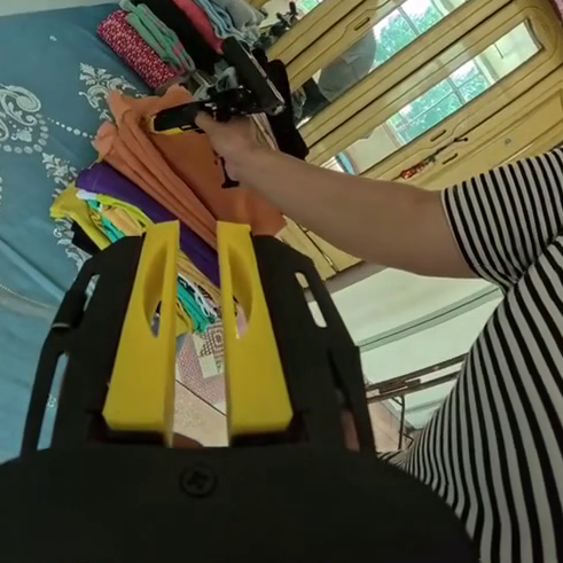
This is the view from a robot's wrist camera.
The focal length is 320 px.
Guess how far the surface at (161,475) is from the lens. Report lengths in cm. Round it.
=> About 5 cm.
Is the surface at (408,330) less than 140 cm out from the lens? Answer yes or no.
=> No
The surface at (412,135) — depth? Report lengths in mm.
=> 1409 mm from the camera.
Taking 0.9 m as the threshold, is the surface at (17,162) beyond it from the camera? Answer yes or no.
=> No
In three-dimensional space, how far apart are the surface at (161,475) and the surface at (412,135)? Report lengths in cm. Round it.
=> About 167 cm apart.
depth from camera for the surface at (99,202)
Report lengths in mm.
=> 443 mm or so.
